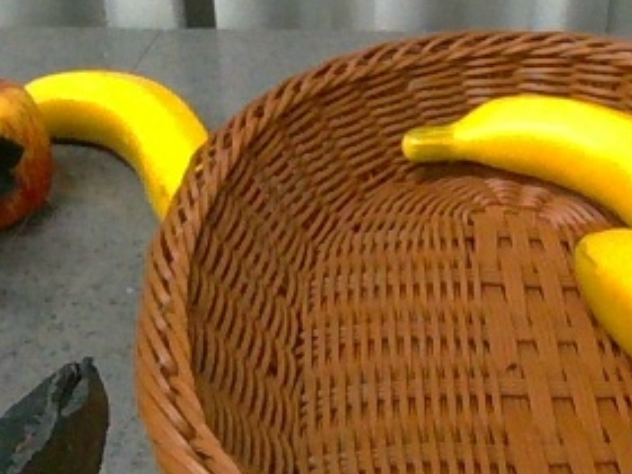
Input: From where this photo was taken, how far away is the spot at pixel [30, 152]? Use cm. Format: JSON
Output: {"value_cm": 41.8}
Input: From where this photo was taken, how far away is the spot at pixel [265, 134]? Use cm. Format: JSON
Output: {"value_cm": 36.6}
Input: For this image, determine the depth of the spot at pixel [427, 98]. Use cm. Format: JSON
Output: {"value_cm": 42.3}
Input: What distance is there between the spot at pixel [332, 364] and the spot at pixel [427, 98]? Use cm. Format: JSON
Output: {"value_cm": 15.7}
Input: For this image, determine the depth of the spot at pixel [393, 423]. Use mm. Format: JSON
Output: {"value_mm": 299}
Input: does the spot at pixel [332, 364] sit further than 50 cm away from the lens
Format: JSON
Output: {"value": false}
